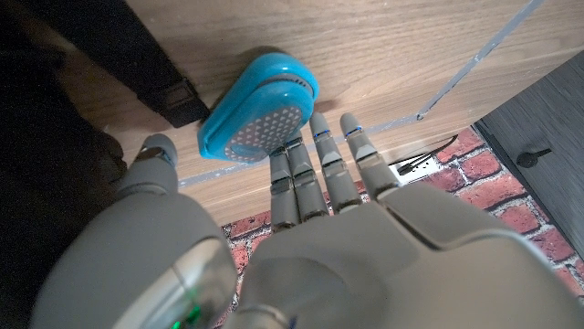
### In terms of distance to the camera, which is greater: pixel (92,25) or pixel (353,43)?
Pixel (353,43).

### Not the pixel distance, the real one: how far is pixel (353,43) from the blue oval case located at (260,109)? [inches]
Roughly 3.0 inches.

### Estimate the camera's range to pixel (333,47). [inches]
Roughly 5.1 inches.

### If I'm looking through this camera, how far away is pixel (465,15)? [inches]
Roughly 5.7 inches.

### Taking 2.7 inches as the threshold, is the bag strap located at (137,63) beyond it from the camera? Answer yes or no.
Yes.

